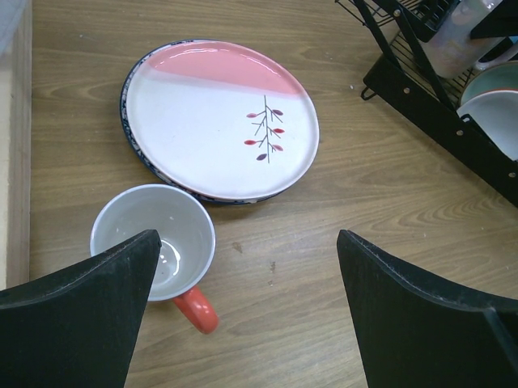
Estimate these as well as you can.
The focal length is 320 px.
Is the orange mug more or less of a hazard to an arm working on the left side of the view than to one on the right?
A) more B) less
A)
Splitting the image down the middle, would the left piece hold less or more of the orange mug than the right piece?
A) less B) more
B)
